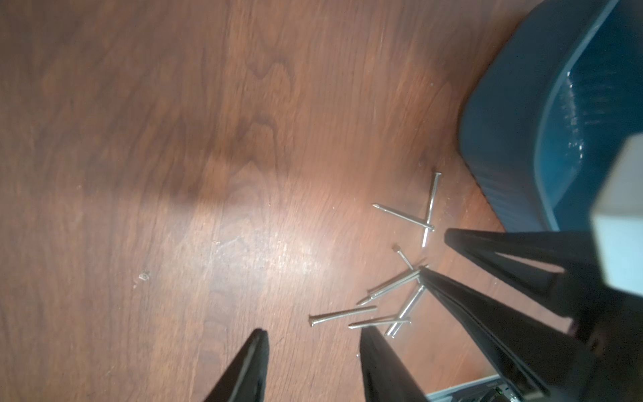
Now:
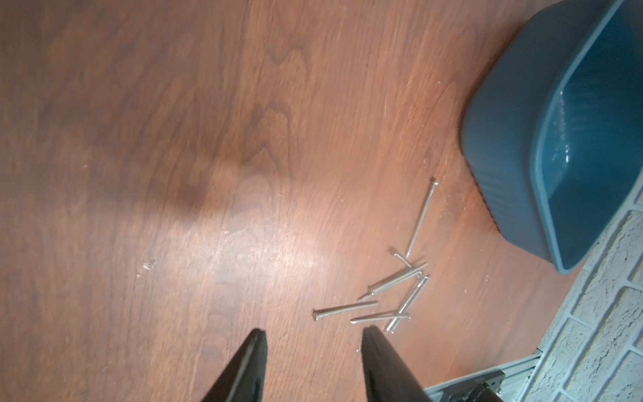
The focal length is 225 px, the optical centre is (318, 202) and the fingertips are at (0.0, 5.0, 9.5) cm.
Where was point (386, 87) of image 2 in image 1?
[374, 93]
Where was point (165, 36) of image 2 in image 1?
[148, 60]
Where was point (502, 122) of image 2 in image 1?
[499, 123]
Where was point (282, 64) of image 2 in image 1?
[264, 78]
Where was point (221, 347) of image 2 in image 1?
[218, 353]
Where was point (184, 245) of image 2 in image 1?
[176, 256]
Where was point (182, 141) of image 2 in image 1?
[169, 158]
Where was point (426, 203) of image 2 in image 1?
[424, 207]
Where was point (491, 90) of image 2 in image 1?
[487, 89]
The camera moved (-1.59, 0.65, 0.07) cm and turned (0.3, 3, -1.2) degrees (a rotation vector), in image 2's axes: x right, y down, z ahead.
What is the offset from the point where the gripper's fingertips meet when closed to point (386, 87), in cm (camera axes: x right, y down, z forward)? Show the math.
In image 1: (374, 93)
Lens distortion: small
Corrected for the turn = (374, 93) rotated by (-0.3, -3, 1.2) degrees = (364, 97)
Disparity in x = 364 - 386 = -22 px
Pixels from centre = 364 - 318 = 46 px
Depth = (focal length · move right - pixels from centre · move ahead) / disparity = (225 · (-1.59) - 46 · 0.07) / (-22) = (-357.75 - 3.22) / (-22) = -360.97 / (-22) = 16.4 cm
Right of the camera ≈ 5.0 cm
Down from the camera ≈ -7.9 cm
From the fingertips = (right, down, depth) - fingertips = (5.0, -7.9, 16.4) - (0.0, 5.0, 9.5) = (5.0, -12.9, 6.9) cm
Would closing now pinch that exact spot? no
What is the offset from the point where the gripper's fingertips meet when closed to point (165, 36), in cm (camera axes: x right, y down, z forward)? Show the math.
In image 1: (148, 60)
Lens distortion: small
Corrected for the turn = (148, 60) rotated by (-0.3, -3, 1.2) degrees = (133, 52)
Disparity in x = 133 - 165 = -32 px
Pixels from centre = 133 - 318 = -185 px
Depth = (focal length · move right - pixels from centre · move ahead) / disparity = (225 · (-1.59) - (-185) · 0.07) / (-32) = (-357.75 - (-12.95)) / (-32) = -344.8 / (-32) = 10.8 cm
Right of the camera ≈ -7.3 cm
Down from the camera ≈ -7.5 cm
From the fingertips = (right, down, depth) - fingertips = (-7.3, -7.5, 10.8) - (0.0, 5.0, 9.5) = (-7.3, -12.5, 1.3) cm
Would closing now pinch that exact spot? no
